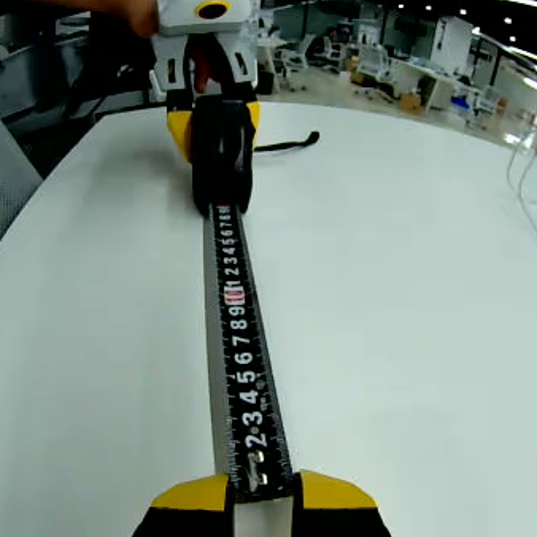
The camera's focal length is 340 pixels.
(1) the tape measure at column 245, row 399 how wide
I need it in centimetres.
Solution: 2.7 centimetres
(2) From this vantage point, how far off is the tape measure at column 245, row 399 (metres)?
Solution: 0.138 metres
